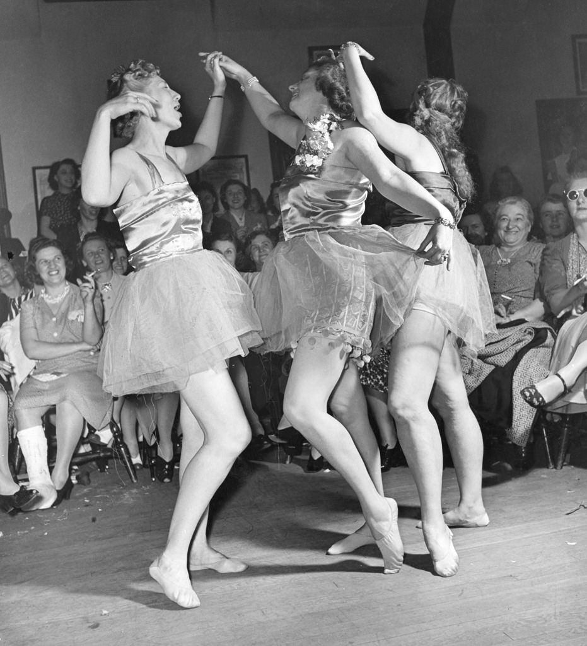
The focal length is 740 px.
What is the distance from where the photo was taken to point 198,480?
219cm

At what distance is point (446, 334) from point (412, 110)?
35.6 inches

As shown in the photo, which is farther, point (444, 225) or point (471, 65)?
point (471, 65)

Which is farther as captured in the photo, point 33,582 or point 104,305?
point 104,305

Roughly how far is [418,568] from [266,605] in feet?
1.65

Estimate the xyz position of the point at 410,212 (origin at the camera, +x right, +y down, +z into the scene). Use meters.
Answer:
(0.42, -0.39, 2.67)

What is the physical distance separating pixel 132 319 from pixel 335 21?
7.55 ft

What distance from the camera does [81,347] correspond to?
3.72m

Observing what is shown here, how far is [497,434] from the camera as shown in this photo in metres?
3.56

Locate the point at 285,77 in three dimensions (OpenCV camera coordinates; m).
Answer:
(-0.04, -1.28, 3.88)

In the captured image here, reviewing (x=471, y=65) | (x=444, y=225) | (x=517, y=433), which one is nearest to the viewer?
(x=444, y=225)

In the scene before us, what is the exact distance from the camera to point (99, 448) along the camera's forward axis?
3.85 meters

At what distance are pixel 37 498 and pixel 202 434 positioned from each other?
4.04 ft

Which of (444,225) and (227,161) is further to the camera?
(227,161)

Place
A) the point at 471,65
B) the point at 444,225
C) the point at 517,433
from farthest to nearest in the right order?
the point at 471,65 → the point at 517,433 → the point at 444,225

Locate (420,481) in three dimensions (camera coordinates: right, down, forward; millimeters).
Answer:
(398, 498, 2338)

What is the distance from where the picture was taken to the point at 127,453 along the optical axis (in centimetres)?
368

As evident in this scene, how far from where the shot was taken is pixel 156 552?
8.73 ft

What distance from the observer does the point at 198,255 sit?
2.42 m

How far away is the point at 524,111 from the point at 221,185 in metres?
1.66

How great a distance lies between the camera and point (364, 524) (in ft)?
8.38

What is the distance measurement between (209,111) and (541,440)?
2.06 meters

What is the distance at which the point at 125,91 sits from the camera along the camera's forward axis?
2.56m
